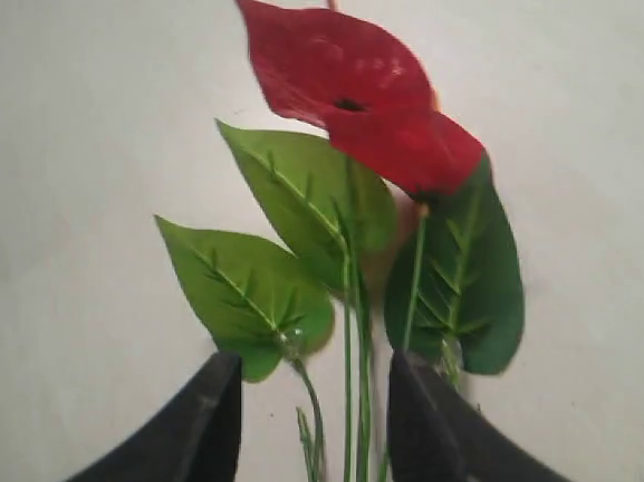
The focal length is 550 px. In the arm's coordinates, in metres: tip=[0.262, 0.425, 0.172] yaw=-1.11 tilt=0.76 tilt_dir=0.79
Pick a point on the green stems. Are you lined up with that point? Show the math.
Green stems: pixel (364, 436)
Spot straight below the gripper: (413, 427)
Offset right in the image ≈ -0.025 m
Offset up in the image ≈ -0.005 m
Image right, in the arm's axes = (cos(yaw), sin(yaw)) = (cos(-1.11), sin(-1.11)) = (0.445, -0.896)
Image up, in the arm's axes = (-sin(yaw), cos(yaw)) = (0.896, 0.445)
Move = offset right × image right + offset up × image up = -0.025 × (0.445, -0.896) + (-0.005) × (0.896, 0.445) = (-0.016, 0.020) m
Target = tip + move = (0.262, 0.425) + (-0.016, 0.020) = (0.246, 0.445) m
Distance to move = √((-0.016)² + 0.020²) = 0.026 m
Lined up (within 0.02 m)? 0.026 ≥ 0.02, so no
